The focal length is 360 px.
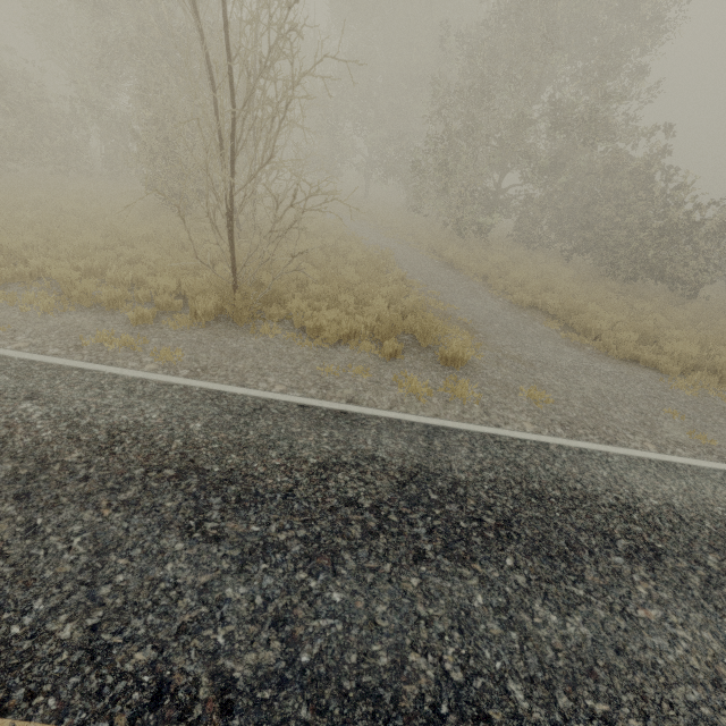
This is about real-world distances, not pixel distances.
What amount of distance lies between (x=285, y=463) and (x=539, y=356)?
21.9ft

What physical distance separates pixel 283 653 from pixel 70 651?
1.33 metres

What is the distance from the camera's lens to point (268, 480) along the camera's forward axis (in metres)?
3.78

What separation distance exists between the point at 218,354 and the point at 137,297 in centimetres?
274

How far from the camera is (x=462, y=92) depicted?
53.3ft

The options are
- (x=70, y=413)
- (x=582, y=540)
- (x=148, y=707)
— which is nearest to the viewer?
(x=148, y=707)

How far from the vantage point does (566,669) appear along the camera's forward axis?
8.75 ft

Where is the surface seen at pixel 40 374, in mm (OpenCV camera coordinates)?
(-4220, 156, 4746)

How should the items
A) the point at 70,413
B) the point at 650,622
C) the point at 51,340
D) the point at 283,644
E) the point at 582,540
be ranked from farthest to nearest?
the point at 51,340, the point at 70,413, the point at 582,540, the point at 650,622, the point at 283,644

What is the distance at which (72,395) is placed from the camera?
4.48m

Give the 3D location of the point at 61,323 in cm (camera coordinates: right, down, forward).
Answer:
(-521, -68, 628)

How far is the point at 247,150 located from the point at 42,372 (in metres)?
9.99

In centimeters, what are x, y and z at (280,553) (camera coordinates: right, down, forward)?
(-70, 162, 310)

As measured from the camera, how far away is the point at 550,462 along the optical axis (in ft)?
15.8

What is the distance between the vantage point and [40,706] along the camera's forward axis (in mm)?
2084

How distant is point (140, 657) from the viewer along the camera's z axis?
234 cm

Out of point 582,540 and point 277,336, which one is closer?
point 582,540

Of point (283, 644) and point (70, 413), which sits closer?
point (283, 644)

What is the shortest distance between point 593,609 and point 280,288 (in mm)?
7576

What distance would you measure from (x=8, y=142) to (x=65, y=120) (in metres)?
2.54

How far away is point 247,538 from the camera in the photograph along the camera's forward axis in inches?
125

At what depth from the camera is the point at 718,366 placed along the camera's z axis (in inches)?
340

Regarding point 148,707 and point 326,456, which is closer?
point 148,707
